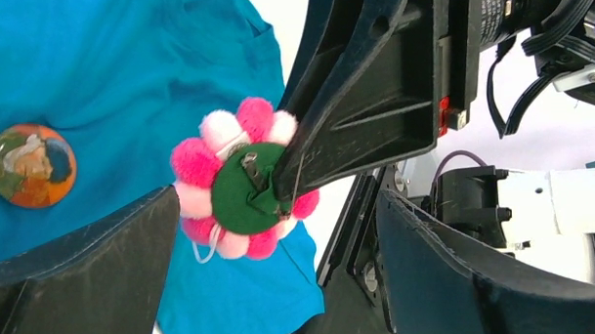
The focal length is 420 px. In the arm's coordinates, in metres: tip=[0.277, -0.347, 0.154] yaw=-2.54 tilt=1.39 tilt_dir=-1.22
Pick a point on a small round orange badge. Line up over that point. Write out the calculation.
Small round orange badge: at (29, 158)
Going straight down, the gripper lands at: (217, 207)
Gap right in the image ≈ -0.032 m
Gap up in the image ≈ 0.033 m
Image right, in the arm's axes = (cos(yaw), sin(yaw)) = (cos(-2.54), sin(-2.54)) = (-0.824, -0.566)
Image up, in the arm's axes = (-sin(yaw), cos(yaw)) = (0.566, -0.824)
Move = gap right × image right + gap up × image up = -0.032 × (-0.824, -0.566) + 0.033 × (0.566, -0.824) = (0.045, -0.009) m
Target = tip + move = (0.277, -0.347) + (0.045, -0.009) = (0.322, -0.356) m
Length of the move = √(0.045² + (-0.009)²) = 0.046 m
Lined up before the move (within 0.02 m)? 0.046 ≥ 0.02, so no
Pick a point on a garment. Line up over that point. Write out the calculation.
Garment: at (72, 23)
Going straight down, the gripper lands at: (217, 207)
Gap right in the image ≈ -0.027 m
Gap up in the image ≈ 0.118 m
Image right, in the arm's axes = (cos(yaw), sin(yaw)) = (cos(-2.54), sin(-2.54)) = (-0.824, -0.566)
Image up, in the arm's axes = (-sin(yaw), cos(yaw)) = (0.566, -0.824)
Move = gap right × image right + gap up × image up = -0.027 × (-0.824, -0.566) + 0.118 × (0.566, -0.824) = (0.089, -0.082) m
Target = tip + move = (0.277, -0.347) + (0.089, -0.082) = (0.366, -0.429) m
Length of the move = √(0.089² + (-0.082)²) = 0.121 m
Lined up before the move (within 0.02 m)? 0.121 ≥ 0.02, so no
